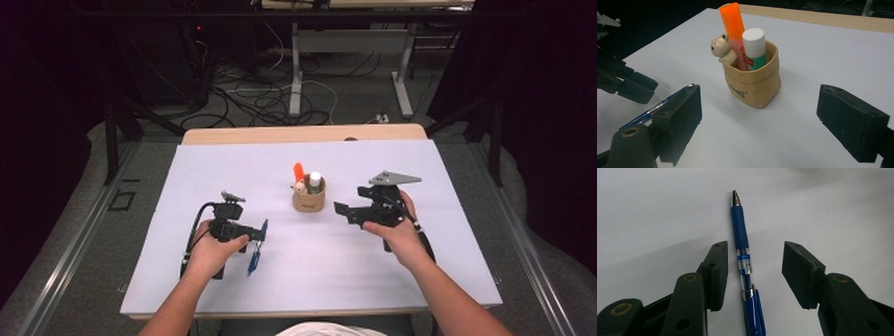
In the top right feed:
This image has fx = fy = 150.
> Is the tan pouch at x=754, y=84 in excess of 27 centimetres from the lens?
no
> What's the distance to the spot at x=720, y=33 from the camera position (cm)? Number only.
41.6
> Who is nearer to the camera, the spot at x=893, y=48 or the orange highlighter at x=733, y=28?
orange highlighter at x=733, y=28
> Need depth of the glue stick at x=753, y=45 from the camera. Give it in cm. Number only.
17.0
> What's the camera's distance to the spot at x=652, y=74 (cm)? Number only.
35.2
> Could you work out the distance between the spot at x=681, y=44 and the orange highlighter at x=733, y=28 (cm)? Number only.
28.4
> From where this photo was taken, how far away is the spot at x=769, y=33 (cm)? Number only.
35.9
